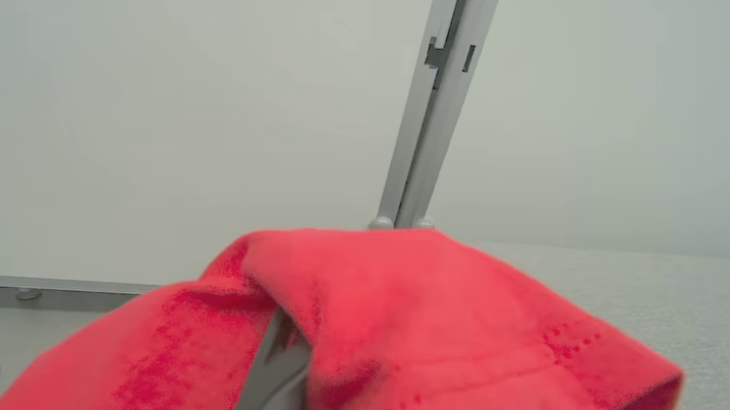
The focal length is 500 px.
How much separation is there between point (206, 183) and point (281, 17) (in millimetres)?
246

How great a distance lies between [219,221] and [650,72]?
64.9 cm

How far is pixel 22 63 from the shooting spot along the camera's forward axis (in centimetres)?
57.3

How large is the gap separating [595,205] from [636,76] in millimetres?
205

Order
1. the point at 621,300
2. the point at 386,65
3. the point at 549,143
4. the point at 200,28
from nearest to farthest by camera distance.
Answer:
the point at 621,300, the point at 200,28, the point at 386,65, the point at 549,143

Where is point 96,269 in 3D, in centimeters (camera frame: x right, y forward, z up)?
(-41.5, 72.5, -9.8)

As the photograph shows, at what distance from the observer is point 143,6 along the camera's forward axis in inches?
22.75

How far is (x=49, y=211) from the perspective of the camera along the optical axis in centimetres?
66.5

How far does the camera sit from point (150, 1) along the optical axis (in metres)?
0.578

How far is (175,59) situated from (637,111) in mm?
654

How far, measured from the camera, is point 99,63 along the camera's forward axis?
594 mm

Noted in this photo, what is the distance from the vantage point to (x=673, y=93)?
783mm

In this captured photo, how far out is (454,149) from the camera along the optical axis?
29.90 inches

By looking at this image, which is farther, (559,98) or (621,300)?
(559,98)

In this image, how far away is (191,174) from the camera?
27.07 inches

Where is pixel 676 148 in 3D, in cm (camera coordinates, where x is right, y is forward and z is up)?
(47.7, 83.3, 8.5)

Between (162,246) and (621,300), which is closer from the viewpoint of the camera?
(621,300)

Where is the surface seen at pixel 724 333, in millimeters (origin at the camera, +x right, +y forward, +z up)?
(293, 431, -106)

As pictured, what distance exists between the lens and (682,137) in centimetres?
82.5

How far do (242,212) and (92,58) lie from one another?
11.15 inches

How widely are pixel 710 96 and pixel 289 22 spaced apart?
2.043 ft

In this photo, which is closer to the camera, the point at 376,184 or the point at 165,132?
the point at 165,132

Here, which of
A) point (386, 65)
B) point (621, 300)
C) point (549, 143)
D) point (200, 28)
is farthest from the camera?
point (549, 143)
